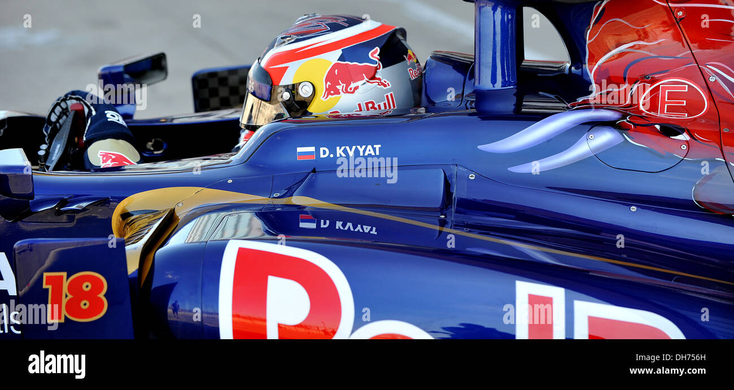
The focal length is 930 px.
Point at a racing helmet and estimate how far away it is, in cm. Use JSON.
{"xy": [332, 71], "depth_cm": 159.9}
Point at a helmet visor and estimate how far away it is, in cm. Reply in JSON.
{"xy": [272, 99], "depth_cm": 163.6}
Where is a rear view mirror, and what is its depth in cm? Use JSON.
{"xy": [131, 80], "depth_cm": 211.9}
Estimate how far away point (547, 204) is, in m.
1.334
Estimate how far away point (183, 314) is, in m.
1.168
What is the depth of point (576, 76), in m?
1.478
